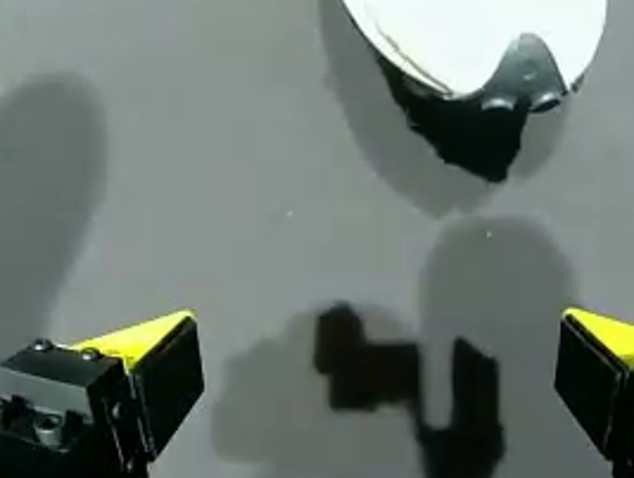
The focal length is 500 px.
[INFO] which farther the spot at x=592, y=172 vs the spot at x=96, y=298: The spot at x=96, y=298.
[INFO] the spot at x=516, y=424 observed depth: 21.9 cm.
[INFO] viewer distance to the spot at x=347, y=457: 23.1 cm.
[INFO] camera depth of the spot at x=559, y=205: 23.2 cm.
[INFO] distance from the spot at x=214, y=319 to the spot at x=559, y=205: 18.3 cm.
